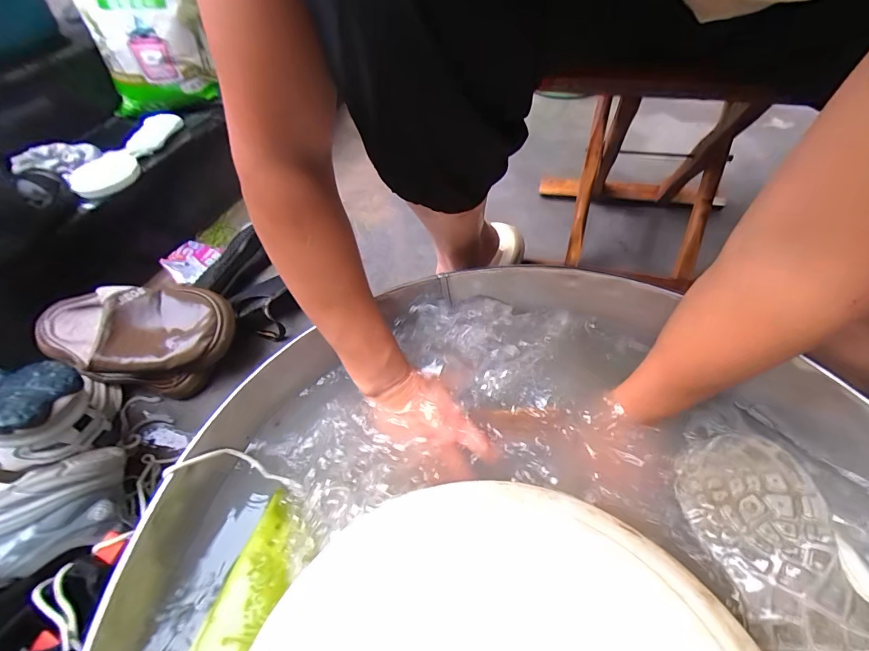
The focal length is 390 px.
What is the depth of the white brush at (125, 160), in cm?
74.8
